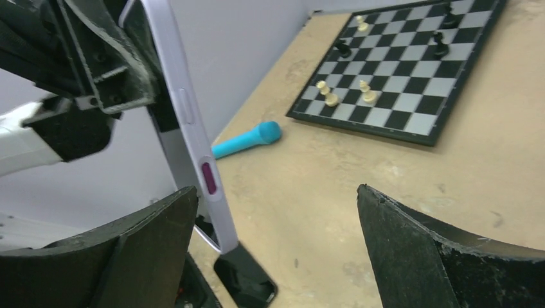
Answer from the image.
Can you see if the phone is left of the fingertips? yes
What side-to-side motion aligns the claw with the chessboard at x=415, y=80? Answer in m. 0.231 metres to the right.
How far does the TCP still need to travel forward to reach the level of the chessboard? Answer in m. 0.326 metres in the pointing direction.
